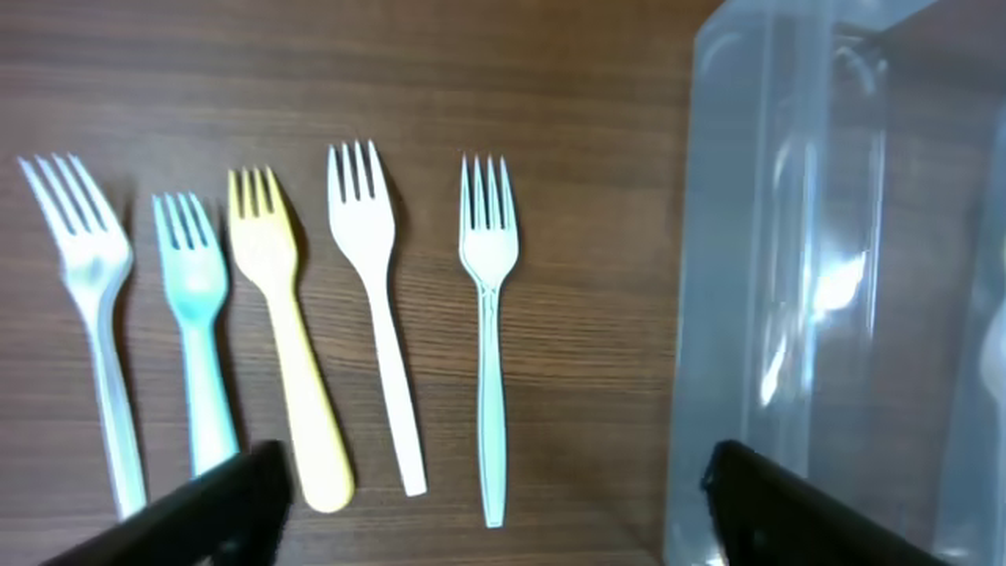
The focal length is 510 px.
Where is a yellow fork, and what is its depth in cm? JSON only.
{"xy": [263, 244], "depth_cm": 22.5}
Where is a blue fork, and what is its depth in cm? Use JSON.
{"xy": [194, 266], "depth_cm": 22.3}
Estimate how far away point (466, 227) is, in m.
0.24
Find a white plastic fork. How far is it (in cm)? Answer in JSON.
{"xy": [85, 228], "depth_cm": 21.9}
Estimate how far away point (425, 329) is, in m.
0.24
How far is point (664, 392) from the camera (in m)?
0.26
